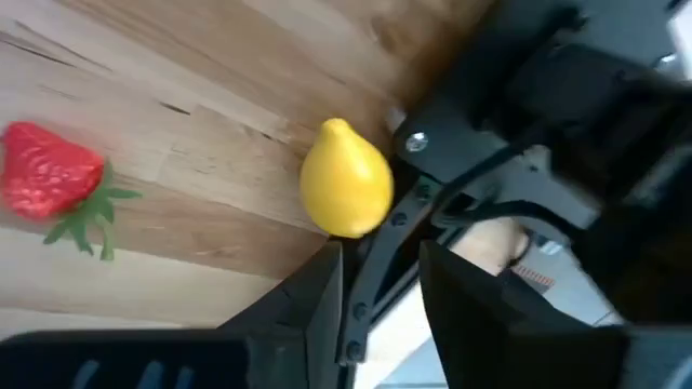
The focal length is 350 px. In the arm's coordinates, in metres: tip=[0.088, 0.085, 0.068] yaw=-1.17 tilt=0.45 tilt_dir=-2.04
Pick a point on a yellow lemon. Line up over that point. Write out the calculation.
Yellow lemon: at (346, 191)
Where the gripper would land: (337, 157)
Gap right in the image: about 0.002 m
Gap up in the image: about -0.015 m
Image right, in the arm's axes = (cos(yaw), sin(yaw)) = (cos(-1.17), sin(-1.17)) = (0.390, -0.921)
Image up, in the arm's axes = (-sin(yaw), cos(yaw)) = (0.921, 0.390)
Move = gap right * image right + gap up * image up = 0.002 * (0.390, -0.921) + (-0.015) * (0.921, 0.390) = (-0.013, -0.008) m
New position = tip + move = (0.088, 0.085) + (-0.013, -0.008) = (0.075, 0.077) m
Length of the move = sqrt((-0.013)^2 + (-0.008)^2) = 0.015 m
Lined up already (within 0.02 m)? 0.015 < 0.02, so yes
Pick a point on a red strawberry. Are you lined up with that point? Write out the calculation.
Red strawberry: at (49, 174)
Where the gripper would land: (337, 157)
Gap right in the image: about -0.111 m
Gap up in the image: about 0.005 m (measured parallel to the ground, though from here the point appears below the landing spot)
Image right, in the arm's axes = (cos(yaw), sin(yaw)) = (cos(-1.17), sin(-1.17)) = (0.390, -0.921)
Image up, in the arm's axes = (-sin(yaw), cos(yaw)) = (0.921, 0.390)
Move = gap right * image right + gap up * image up = -0.111 * (0.390, -0.921) + 0.005 * (0.921, 0.390) = (-0.039, 0.104) m
New position = tip + move = (0.088, 0.085) + (-0.039, 0.104) = (0.049, 0.189) m
Length of the move = sqrt((-0.039)^2 + 0.104^2) = 0.111 m
Lined up (within 0.02 m)? 0.111 >= 0.02, so no
